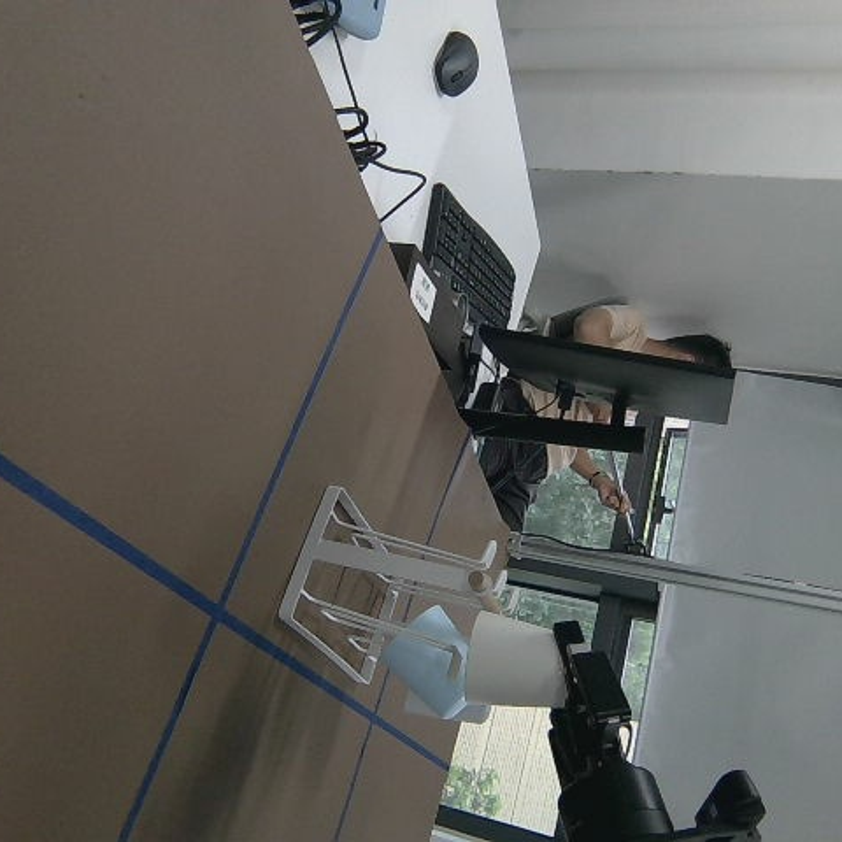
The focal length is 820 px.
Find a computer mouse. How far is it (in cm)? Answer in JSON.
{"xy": [458, 60], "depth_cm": 113.8}
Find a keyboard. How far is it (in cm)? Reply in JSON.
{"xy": [458, 249], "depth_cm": 126.0}
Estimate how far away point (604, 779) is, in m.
0.567
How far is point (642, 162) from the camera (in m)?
2.282
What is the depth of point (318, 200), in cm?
68.1
